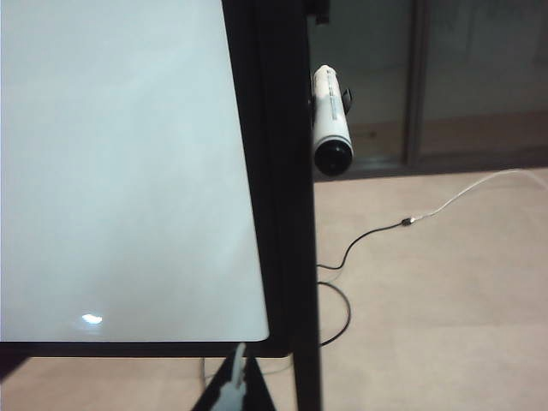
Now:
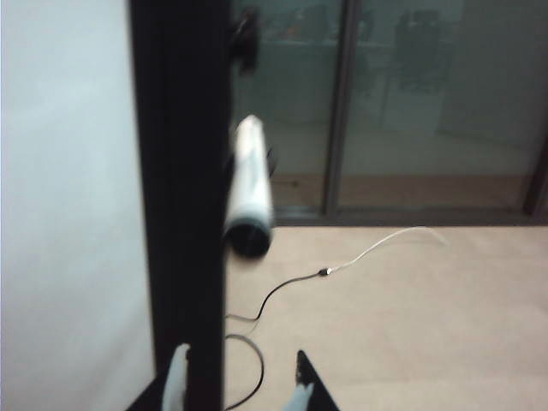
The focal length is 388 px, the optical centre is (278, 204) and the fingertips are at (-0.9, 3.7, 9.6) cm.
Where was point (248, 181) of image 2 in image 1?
[329, 114]
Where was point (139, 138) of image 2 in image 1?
[237, 90]
